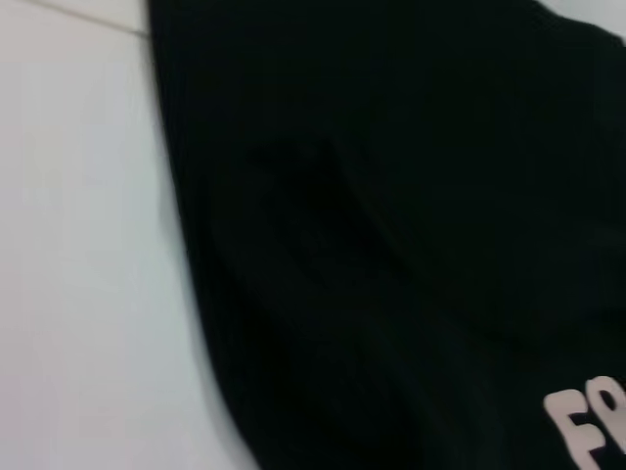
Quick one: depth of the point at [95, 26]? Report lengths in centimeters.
approx. 28.8 centimeters
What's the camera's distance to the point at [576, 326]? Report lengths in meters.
approx. 0.362 meters
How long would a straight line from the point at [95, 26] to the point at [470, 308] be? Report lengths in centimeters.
approx. 23.8 centimeters
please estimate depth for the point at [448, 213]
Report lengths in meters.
approx. 0.352 meters
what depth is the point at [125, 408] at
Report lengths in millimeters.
approx. 214 millimeters
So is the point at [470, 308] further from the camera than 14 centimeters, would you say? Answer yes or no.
yes
